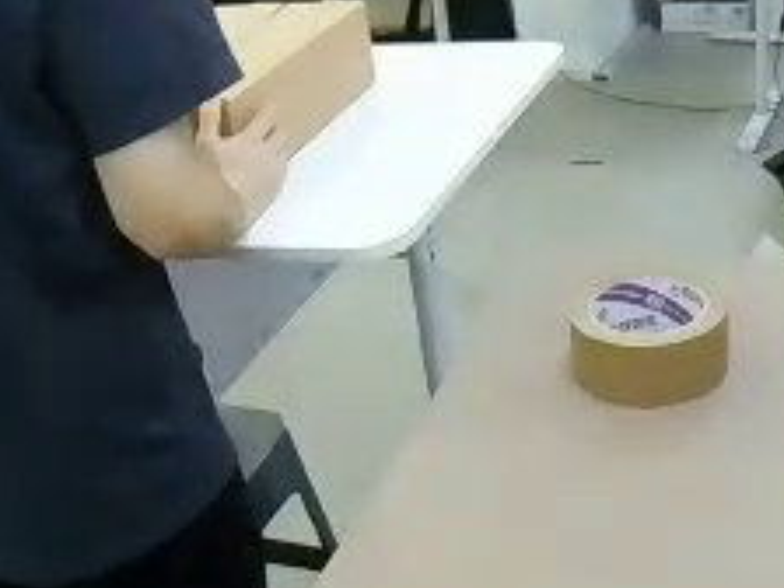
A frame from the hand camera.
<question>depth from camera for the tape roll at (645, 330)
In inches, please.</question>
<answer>Approximately 34 in.</answer>
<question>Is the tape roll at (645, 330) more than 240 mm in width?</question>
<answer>no</answer>
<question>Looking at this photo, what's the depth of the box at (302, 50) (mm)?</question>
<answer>I'd estimate 1302 mm.</answer>
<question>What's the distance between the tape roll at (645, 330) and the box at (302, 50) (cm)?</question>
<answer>I get 65 cm.</answer>
